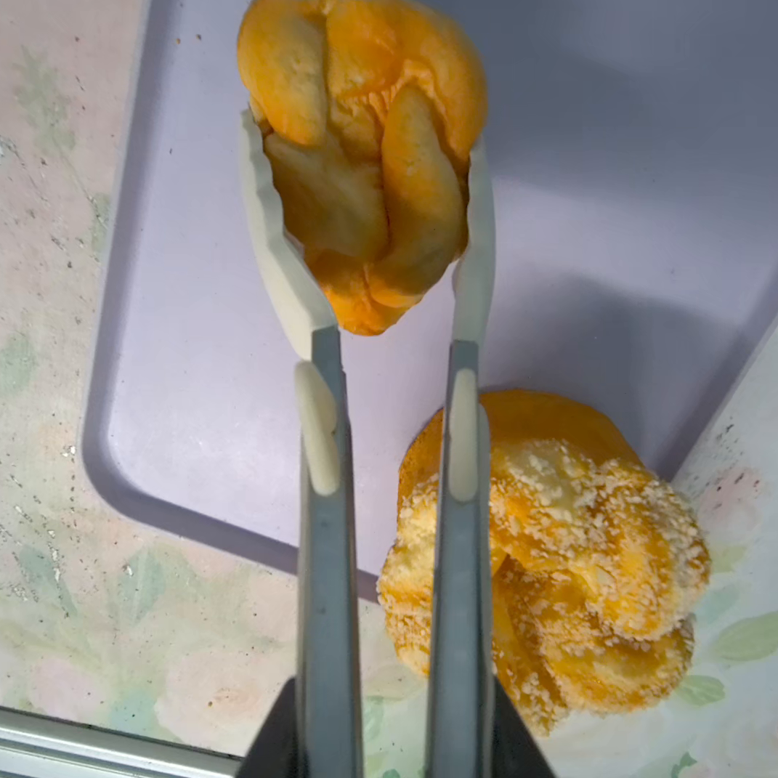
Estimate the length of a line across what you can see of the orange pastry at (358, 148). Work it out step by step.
Physical size ≈ 5.8 cm
Edges: (273, 174), (486, 110)
Apparent size = sqrt((486 - 273)^2 + (174 - 110)^2) = 222 px
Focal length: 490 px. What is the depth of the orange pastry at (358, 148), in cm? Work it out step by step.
Depth = focal length * physical size / apparent size = 490 * 5.8 / 222 = 12.8 cm
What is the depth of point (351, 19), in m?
0.122
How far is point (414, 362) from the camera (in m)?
0.227
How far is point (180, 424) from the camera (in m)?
0.239
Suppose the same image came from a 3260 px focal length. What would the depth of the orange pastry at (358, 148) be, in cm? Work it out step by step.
Depth = focal length * physical size / apparent size = 3260 * 5.8 / 222 = 85.2 cm
